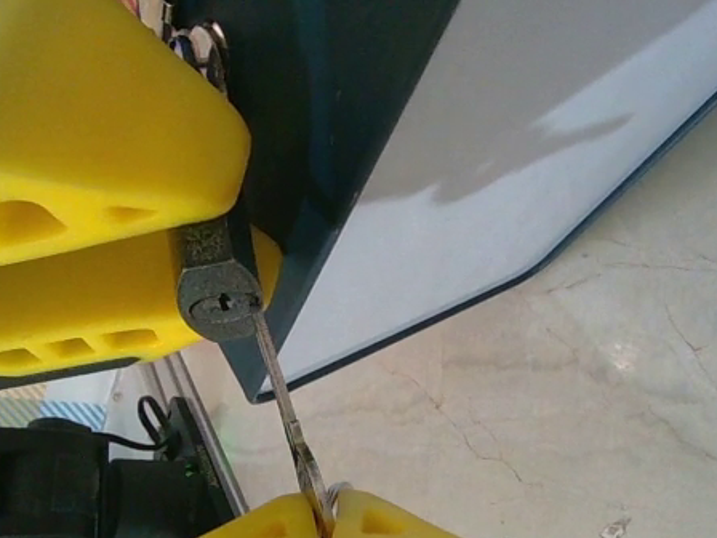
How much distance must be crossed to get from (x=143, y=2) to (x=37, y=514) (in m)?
0.339

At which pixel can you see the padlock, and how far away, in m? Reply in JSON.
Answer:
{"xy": [218, 292], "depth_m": 0.093}

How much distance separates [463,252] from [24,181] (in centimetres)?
11.1

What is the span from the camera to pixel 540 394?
0.225 metres

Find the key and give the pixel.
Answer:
(285, 407)

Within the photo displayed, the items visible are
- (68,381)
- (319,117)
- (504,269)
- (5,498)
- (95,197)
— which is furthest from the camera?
(68,381)

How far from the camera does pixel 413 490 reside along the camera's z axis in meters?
0.269

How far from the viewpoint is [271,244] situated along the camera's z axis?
0.119 meters

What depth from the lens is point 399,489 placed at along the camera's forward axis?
27.7 cm

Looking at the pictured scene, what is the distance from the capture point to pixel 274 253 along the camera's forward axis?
0.118 meters

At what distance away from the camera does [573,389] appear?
0.214 metres

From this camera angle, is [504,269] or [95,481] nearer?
[504,269]

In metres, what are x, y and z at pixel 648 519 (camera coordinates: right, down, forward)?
(0.084, 0.073, 0.185)

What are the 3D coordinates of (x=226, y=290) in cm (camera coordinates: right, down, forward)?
(-2.0, 0.3, 9.4)

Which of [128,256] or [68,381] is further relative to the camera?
[68,381]

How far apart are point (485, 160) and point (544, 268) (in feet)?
0.401

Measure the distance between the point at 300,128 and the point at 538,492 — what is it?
16.7cm

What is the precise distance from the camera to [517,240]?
7.17 inches

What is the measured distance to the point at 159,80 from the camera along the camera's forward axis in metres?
0.082
